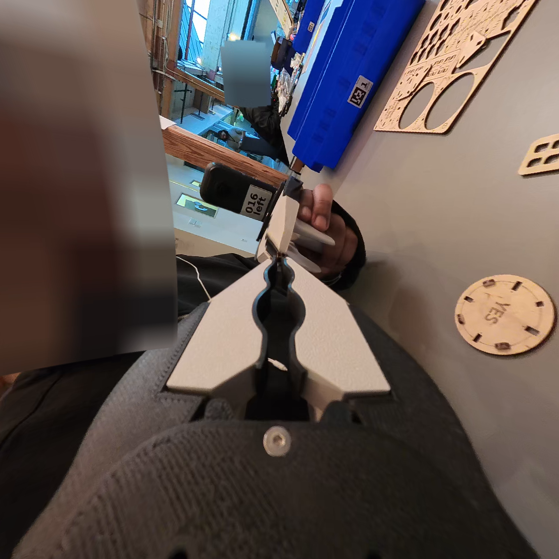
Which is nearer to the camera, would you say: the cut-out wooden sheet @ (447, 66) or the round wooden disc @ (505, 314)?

I'd say the round wooden disc.

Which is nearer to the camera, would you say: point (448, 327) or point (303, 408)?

I'd say point (448, 327).

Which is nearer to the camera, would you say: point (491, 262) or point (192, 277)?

I'd say point (491, 262).

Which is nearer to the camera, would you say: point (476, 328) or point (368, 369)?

I'd say point (368, 369).

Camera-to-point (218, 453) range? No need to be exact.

Close to 48 millimetres.

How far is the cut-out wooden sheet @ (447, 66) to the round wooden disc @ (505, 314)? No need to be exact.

It comes to 295 millimetres.

